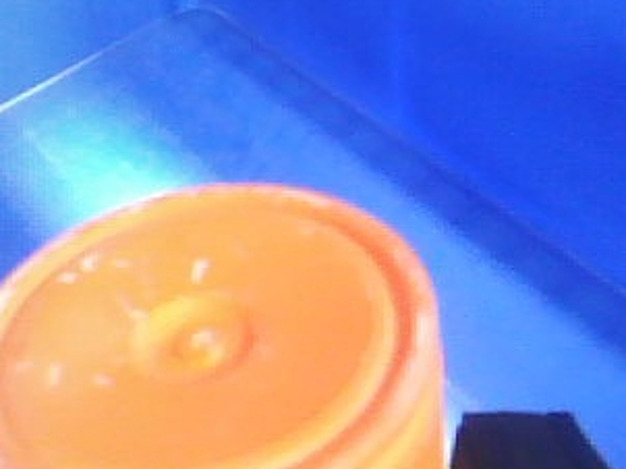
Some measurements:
Of the blue bin located at <583, 7> and the orange cylinder located at <195, 339>, the camera is closer to the orange cylinder.
Going straight from the blue bin located at <583, 7> to the orange cylinder located at <195, 339> covers 21.5 cm.
Measured from the camera, the spot at pixel <253, 140> is 39.5 cm away.
The 3D distance between the spot at pixel <581, 237> and the spot at pixel <67, 92> comes to 21.2 cm.
The camera sees the spot at pixel <224, 100> at a depth of 41.0 cm.
Of the spot at pixel <297, 140> and the spot at pixel <442, 299>, the camera is closer to the spot at pixel <442, 299>.
The photo places the spot at pixel <67, 92> at a depth of 41.8 cm.
Looking through the camera, the spot at pixel <581, 237> is about 33.8 cm away.
